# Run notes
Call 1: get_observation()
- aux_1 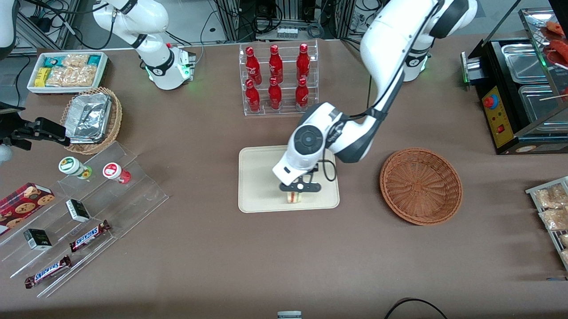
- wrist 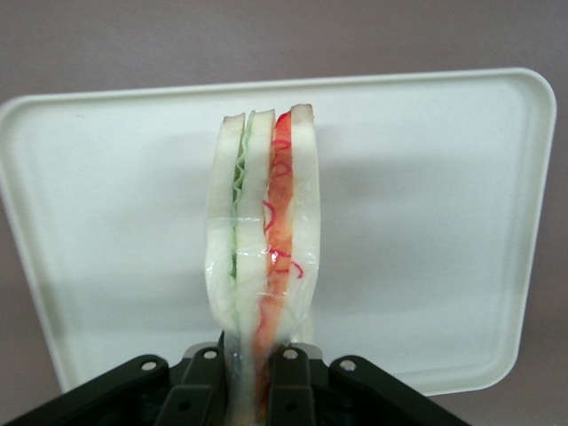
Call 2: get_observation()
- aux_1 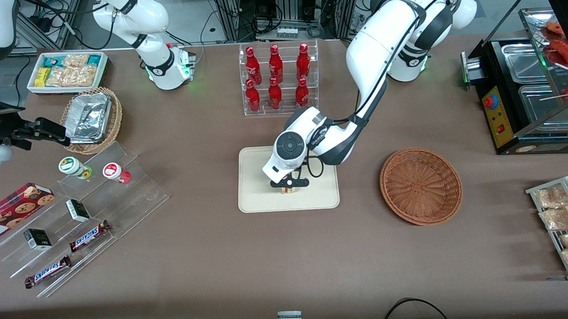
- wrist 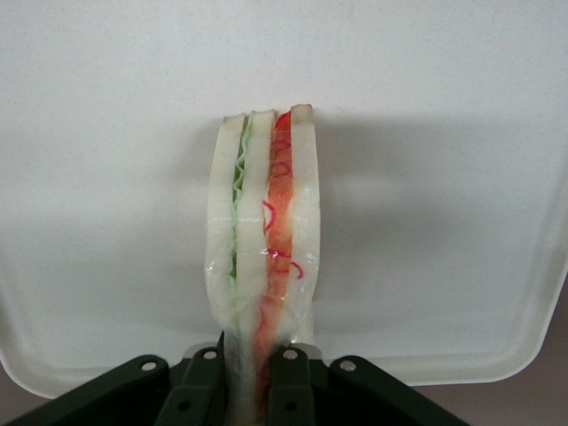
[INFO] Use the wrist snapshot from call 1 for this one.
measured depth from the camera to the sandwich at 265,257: 0.138 meters
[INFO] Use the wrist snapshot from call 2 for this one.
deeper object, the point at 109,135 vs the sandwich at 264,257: the point at 109,135
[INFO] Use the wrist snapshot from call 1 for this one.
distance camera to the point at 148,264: 0.257 meters
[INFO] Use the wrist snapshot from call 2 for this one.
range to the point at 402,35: 0.175 meters
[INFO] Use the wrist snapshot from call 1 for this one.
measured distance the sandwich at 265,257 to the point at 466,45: 0.208 meters
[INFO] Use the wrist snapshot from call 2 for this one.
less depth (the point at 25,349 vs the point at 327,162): the point at 327,162
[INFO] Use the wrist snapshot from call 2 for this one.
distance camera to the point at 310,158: 0.158 meters
